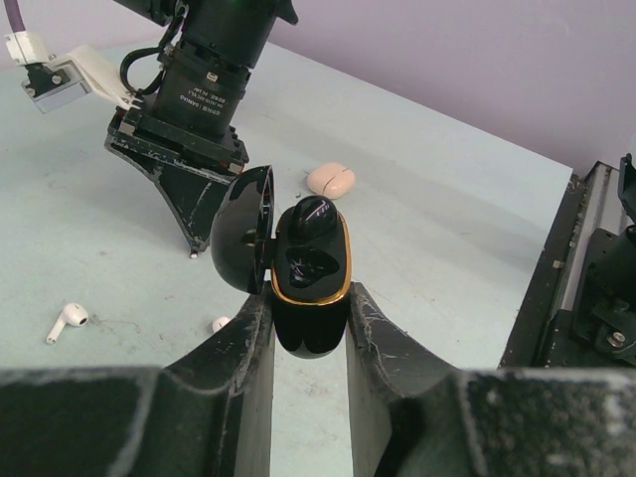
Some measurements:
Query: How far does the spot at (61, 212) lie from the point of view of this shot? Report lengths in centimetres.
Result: 39.6
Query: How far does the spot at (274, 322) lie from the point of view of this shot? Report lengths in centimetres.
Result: 11.8
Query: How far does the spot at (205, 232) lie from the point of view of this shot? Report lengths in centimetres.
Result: 36.4
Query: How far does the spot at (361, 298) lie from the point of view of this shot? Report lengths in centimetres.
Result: 12.7
